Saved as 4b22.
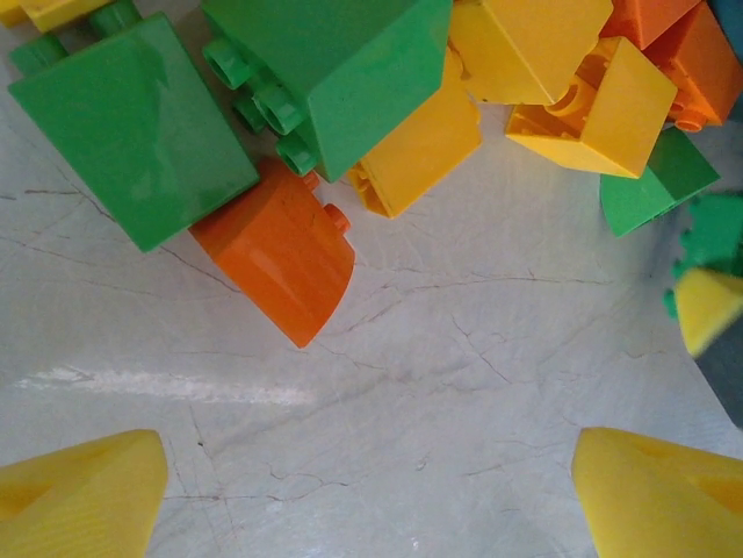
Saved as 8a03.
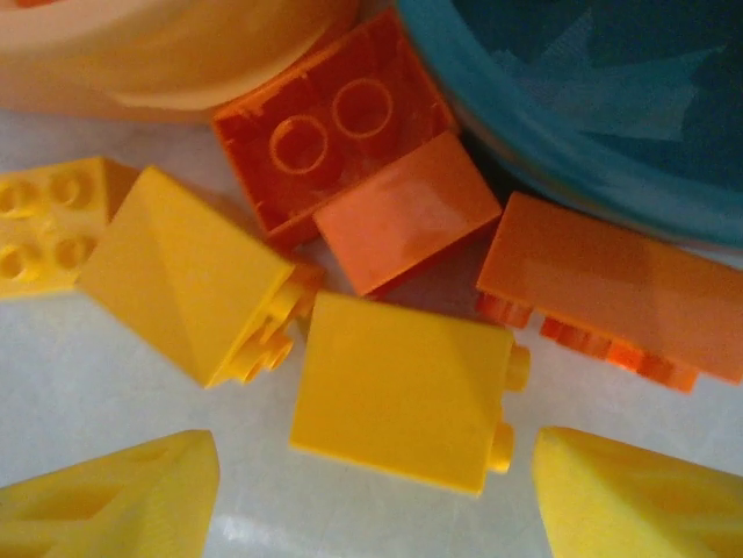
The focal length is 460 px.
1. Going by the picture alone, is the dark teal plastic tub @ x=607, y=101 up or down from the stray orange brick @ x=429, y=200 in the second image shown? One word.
up
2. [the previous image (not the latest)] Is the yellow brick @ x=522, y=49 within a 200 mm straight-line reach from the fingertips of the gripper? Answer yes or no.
yes
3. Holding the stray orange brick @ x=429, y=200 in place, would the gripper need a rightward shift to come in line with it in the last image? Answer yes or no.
yes
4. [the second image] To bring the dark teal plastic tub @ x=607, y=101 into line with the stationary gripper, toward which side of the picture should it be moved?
left
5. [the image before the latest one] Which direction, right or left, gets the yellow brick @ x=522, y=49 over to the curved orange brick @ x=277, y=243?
left
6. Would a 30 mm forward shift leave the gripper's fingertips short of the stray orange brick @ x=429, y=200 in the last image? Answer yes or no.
no
